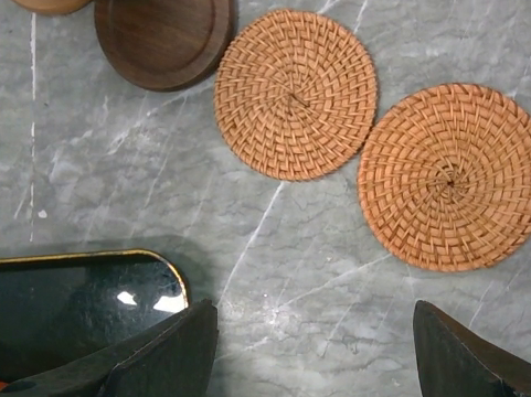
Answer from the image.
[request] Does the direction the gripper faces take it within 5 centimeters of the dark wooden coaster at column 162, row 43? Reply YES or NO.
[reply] NO
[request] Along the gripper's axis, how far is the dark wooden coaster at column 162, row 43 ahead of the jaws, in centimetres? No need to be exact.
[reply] 19 centimeters
